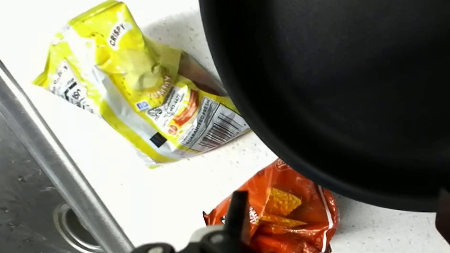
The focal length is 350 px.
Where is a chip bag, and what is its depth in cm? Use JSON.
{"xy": [292, 205], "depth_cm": 27.8}
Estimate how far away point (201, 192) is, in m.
0.35
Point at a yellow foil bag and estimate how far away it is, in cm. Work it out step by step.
Location: (112, 71)
Edges: (119, 132), (173, 48)
Size in the image = √((173 - 119)² + (132 - 48)²) = 100 px
True size ≈ 7.1 cm
Distance = focal length · true size / size in the image = 350 · 7.1 / 100 = 24.9 cm
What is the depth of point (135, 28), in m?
0.21
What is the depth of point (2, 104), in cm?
34.8
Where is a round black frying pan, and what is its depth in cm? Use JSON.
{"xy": [388, 92], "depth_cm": 25.6}
